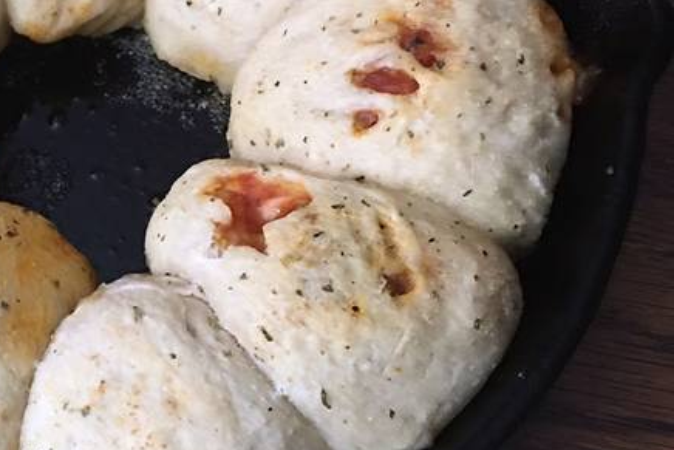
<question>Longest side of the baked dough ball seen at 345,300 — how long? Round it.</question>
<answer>I'd say 3 inches.</answer>
